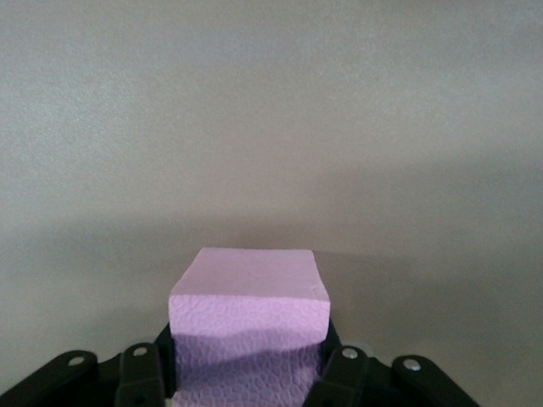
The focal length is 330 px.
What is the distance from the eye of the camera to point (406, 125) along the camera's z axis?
0.163 m

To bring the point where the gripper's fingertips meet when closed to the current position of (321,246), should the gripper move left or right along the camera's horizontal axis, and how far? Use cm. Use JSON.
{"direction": "right", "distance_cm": 3.5}

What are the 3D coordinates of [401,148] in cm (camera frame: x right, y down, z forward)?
(6.4, -2.9, 16.5)

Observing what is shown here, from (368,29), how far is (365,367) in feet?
0.481

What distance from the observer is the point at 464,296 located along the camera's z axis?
7.04 inches

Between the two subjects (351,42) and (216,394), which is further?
(351,42)

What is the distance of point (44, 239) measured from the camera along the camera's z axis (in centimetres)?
17.8

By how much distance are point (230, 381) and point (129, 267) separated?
0.092m

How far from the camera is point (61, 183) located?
0.172 meters

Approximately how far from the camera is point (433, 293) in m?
0.179

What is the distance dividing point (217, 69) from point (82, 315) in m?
0.154

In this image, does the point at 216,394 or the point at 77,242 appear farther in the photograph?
the point at 77,242

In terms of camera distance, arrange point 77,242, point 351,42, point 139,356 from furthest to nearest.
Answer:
point 77,242, point 351,42, point 139,356

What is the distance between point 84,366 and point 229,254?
0.237 feet

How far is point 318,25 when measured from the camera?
156 millimetres

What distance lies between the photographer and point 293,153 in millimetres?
167

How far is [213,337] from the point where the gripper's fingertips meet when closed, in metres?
0.051

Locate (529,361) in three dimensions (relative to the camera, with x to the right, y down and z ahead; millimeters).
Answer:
(144, 88, 185)

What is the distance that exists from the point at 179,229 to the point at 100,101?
7.5 cm

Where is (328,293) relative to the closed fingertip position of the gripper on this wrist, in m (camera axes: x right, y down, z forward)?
(0.040, -0.015, 0.016)

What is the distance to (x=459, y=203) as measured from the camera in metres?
0.170

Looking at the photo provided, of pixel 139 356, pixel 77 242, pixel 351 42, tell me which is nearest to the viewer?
pixel 139 356

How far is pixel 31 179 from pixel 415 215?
0.202 metres

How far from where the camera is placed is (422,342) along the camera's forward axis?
18.4 centimetres

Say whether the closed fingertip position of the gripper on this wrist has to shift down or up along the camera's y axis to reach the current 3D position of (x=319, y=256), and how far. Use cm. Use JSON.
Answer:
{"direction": "up", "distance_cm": 3.6}

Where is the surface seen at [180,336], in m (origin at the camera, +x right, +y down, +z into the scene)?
(-0.034, 0.046, 0.117)
